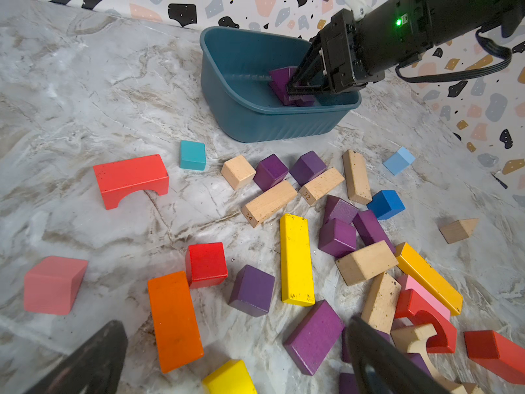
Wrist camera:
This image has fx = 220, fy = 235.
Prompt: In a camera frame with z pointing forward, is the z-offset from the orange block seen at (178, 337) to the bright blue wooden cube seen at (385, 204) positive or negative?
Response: positive

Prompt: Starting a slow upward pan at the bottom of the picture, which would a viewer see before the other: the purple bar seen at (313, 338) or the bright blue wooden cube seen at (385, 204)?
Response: the purple bar

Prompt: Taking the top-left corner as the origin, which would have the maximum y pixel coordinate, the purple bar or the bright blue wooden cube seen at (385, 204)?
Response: the purple bar

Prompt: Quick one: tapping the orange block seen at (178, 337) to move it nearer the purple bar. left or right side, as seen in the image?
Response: left

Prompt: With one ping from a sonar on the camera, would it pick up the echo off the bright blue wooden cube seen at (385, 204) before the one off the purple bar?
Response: no

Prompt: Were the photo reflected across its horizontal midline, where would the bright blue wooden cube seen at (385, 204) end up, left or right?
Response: right

